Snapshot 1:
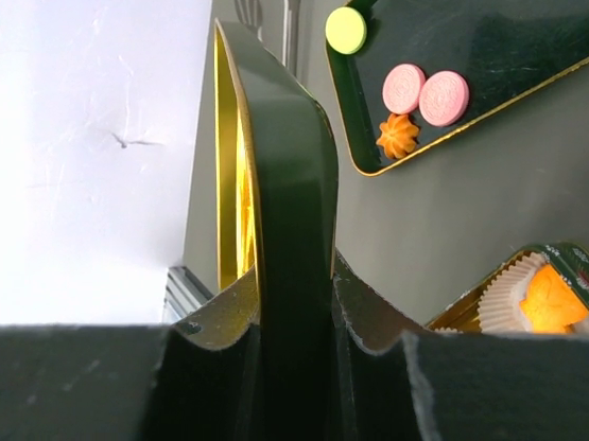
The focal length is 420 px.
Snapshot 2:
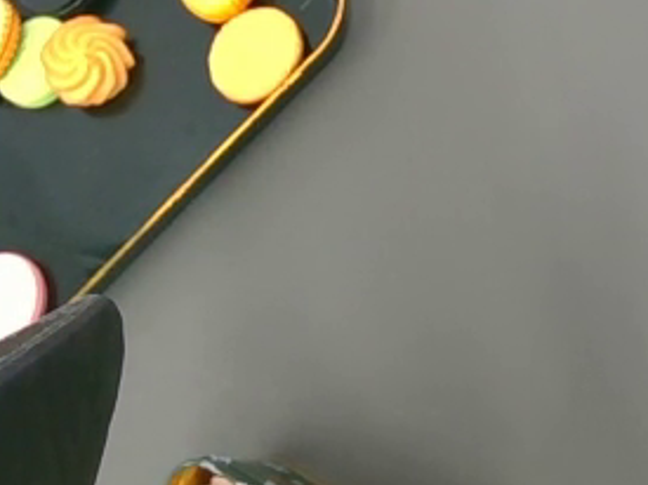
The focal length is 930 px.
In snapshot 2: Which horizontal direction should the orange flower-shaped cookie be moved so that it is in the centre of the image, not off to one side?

right

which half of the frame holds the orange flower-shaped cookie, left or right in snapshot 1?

right

